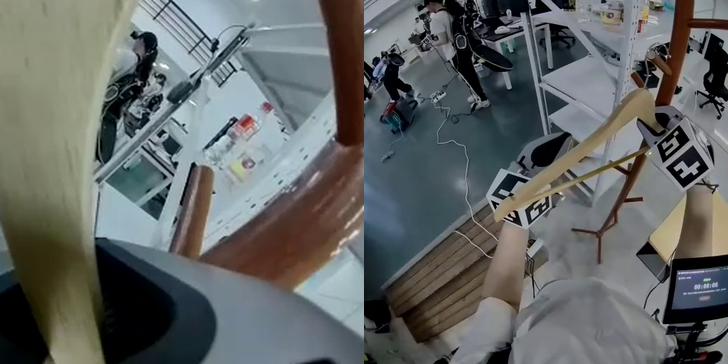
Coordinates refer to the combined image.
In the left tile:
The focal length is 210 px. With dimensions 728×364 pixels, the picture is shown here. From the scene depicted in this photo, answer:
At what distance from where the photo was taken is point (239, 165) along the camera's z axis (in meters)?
0.509

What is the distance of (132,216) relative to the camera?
3.301ft

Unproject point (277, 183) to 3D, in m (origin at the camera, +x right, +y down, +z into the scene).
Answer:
(0.159, 0.006, 0.379)

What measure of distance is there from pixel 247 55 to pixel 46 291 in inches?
36.64

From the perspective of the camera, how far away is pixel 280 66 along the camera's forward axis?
2.253ft

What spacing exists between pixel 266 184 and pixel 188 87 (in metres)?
0.529

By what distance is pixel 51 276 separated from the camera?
0.062 meters

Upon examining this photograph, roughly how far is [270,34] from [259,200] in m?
0.580

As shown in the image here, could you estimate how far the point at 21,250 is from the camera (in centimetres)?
5.4

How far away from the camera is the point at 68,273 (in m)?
0.064

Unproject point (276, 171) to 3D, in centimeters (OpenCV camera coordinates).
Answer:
(15.2, -1.1, 36.5)

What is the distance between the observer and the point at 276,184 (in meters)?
0.380

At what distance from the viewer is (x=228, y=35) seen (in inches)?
28.89
